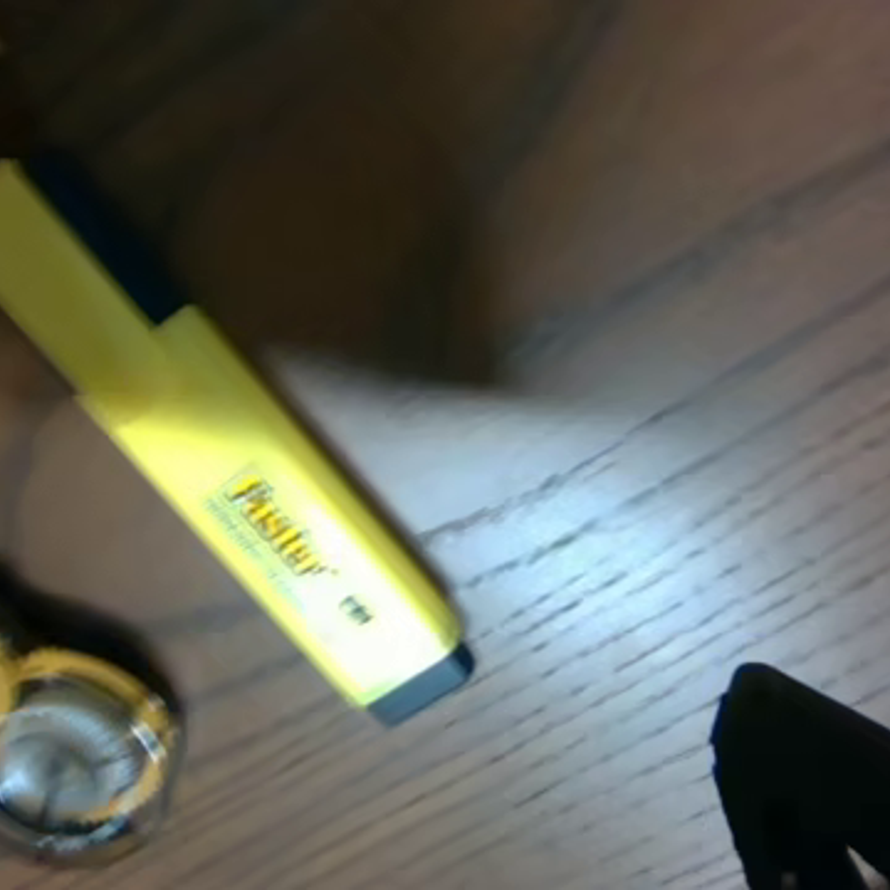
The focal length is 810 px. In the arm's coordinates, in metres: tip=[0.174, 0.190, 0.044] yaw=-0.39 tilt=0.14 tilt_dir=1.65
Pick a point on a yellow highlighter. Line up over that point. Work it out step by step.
Yellow highlighter: pixel (174, 394)
Going straight down, the gripper lands at: (357, 558)
Offset right in the image ≈ -0.031 m
Offset up in the image ≈ 0.030 m
Image right, in the arm's axes = (cos(yaw), sin(yaw)) = (cos(-0.39), sin(-0.39)) = (0.925, -0.380)
Image up, in the arm's axes = (-sin(yaw), cos(yaw)) = (0.380, 0.925)
Move = offset right × image right + offset up × image up = -0.031 × (0.925, -0.380) + 0.030 × (0.380, 0.925) = (-0.017, 0.040) m
Goal = tip + move = (0.174, 0.190) + (-0.017, 0.040) = (0.157, 0.230) m
Length of the move = √((-0.017)² + 0.040²) = 0.043 m
Already lined up (within 0.02 m)? 0.043 ≥ 0.02, so no
